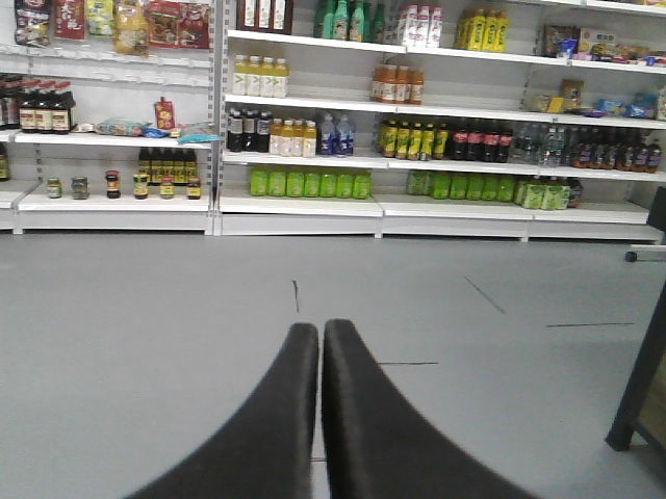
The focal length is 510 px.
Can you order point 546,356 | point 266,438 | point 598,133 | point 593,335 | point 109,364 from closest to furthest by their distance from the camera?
point 266,438
point 109,364
point 546,356
point 593,335
point 598,133

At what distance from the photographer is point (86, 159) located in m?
2.761

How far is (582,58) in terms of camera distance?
9.261 ft

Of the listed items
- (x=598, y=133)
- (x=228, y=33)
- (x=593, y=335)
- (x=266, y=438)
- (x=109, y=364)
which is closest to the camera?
(x=266, y=438)

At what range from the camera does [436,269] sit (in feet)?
8.119

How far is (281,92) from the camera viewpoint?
2554 millimetres

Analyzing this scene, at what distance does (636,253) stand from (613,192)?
68.6cm

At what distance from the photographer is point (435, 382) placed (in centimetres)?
164.0

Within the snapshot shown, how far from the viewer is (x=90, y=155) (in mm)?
2759

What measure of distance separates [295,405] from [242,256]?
93.13 inches

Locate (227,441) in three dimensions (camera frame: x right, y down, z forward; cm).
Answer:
(-1.4, 3.2, 7.9)

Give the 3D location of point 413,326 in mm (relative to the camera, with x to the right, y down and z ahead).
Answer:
(344, 376, 1955)

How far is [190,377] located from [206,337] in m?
0.225

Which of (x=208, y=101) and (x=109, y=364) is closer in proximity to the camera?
(x=109, y=364)

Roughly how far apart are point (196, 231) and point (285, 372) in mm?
2630

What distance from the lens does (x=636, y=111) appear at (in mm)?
3078

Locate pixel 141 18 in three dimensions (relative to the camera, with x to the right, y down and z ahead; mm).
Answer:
(-888, -1027, 2542)

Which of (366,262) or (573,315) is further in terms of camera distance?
(366,262)

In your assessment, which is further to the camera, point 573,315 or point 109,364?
point 573,315

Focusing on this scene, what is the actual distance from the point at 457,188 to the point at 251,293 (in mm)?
1528

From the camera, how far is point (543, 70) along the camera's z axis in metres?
3.023

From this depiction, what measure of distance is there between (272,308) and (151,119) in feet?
4.595

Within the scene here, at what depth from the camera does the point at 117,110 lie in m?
2.736
